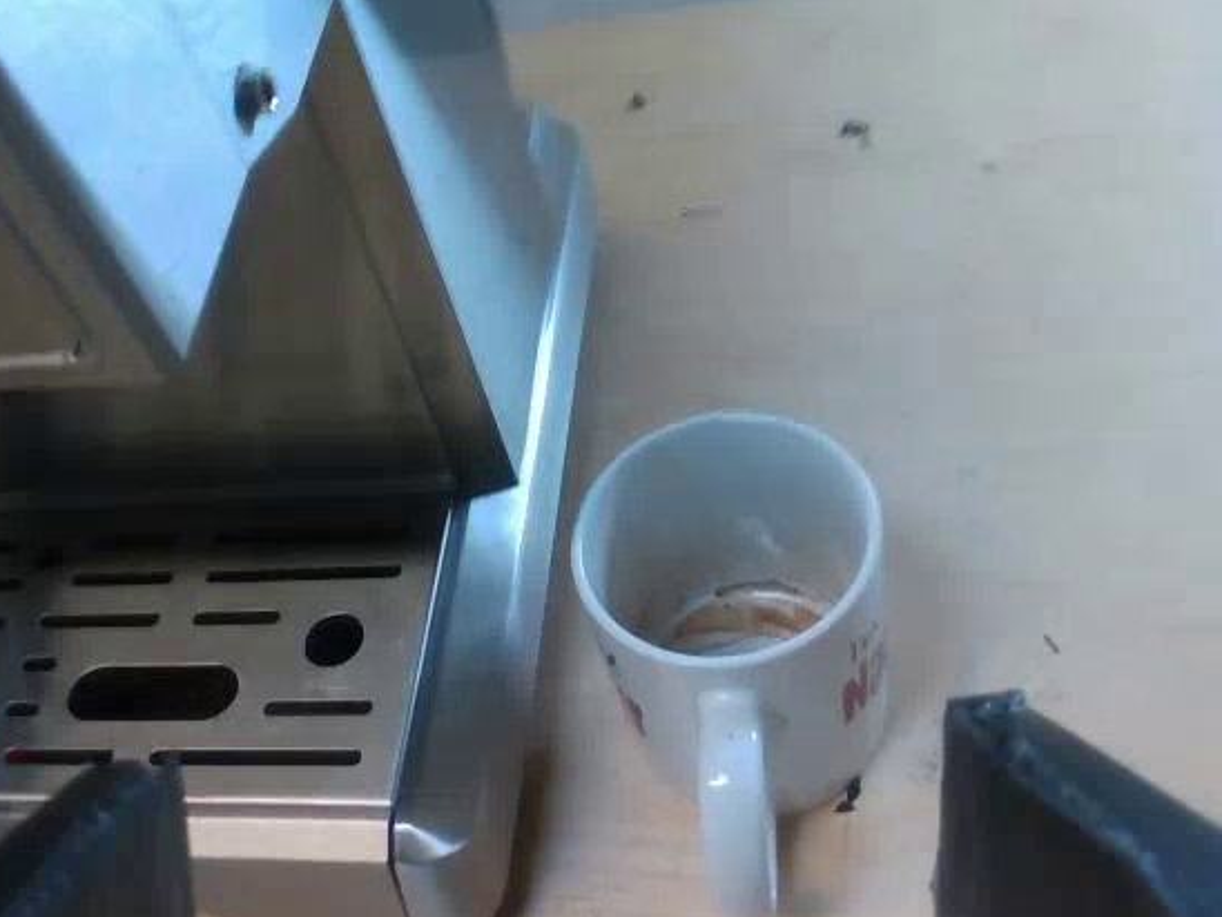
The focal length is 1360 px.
I'm curious how wide the white mug near (x=719, y=507) is.
Answer:
About 0.075 meters
Guess the length of the white mug near (x=719, y=507).
Answer:
About 0.122 meters
Estimate depth: the espresso machine near (x=192, y=259).
Answer:
About 0.244 meters
Let me know the depth of the white mug near (x=719, y=507).
Answer:
About 0.403 meters
